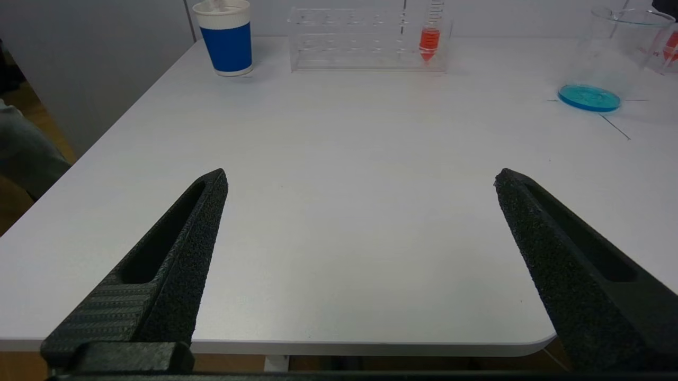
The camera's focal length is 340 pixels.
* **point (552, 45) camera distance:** 61.4 centimeters
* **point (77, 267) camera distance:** 25.3 centimeters
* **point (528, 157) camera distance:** 35.3 centimeters
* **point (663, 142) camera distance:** 36.9 centimeters
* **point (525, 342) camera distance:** 20.7 centimeters
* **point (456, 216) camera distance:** 29.0 centimeters
